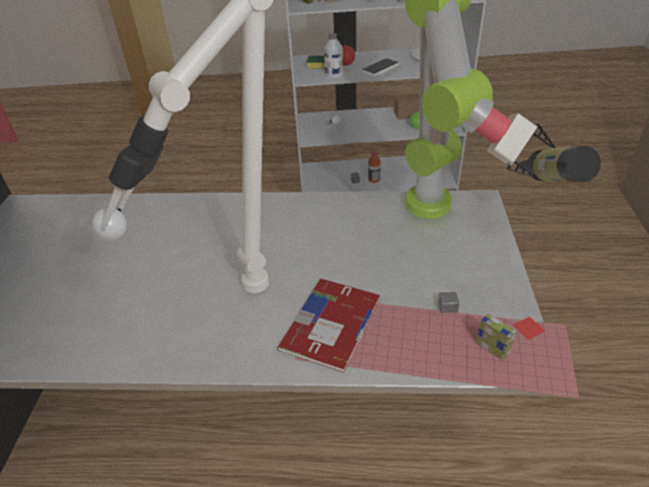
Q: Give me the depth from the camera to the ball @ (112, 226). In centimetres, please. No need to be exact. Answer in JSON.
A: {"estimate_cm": 107}
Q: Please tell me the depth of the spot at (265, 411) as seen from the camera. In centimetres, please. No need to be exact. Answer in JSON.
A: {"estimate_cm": 190}
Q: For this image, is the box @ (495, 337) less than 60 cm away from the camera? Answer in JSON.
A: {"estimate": false}
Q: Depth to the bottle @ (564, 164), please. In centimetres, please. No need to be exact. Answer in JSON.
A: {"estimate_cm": 114}
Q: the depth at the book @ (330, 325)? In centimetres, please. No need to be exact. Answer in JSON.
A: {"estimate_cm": 131}
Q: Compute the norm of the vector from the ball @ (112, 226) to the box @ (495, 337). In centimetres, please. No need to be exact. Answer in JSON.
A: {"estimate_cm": 85}
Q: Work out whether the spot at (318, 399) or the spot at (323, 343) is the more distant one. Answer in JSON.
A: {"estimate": "spot at (318, 399)"}
